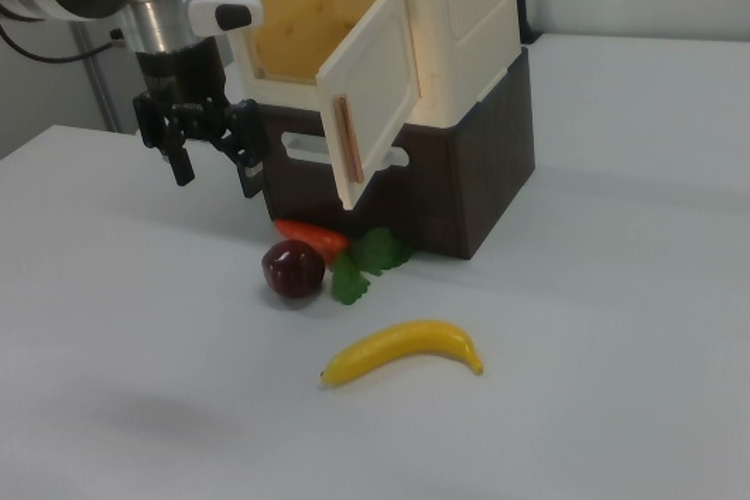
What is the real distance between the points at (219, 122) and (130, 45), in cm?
10.8
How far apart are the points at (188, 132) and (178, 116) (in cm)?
2.0
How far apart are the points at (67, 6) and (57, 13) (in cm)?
1.8
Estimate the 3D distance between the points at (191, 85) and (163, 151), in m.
0.118
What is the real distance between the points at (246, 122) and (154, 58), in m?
0.102
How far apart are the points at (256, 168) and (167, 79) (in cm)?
12.6
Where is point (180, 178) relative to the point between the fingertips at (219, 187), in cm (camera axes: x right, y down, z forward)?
-4.4, -0.9, 0.8
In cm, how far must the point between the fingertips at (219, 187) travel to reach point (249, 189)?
5.0
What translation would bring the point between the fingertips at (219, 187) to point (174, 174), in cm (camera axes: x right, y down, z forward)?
-5.0, -1.4, 0.6
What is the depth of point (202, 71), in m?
0.811
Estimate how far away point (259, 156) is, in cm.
84.4
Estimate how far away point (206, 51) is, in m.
0.811
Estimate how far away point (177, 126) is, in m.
0.857
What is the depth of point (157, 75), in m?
0.805
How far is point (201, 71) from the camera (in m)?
0.810
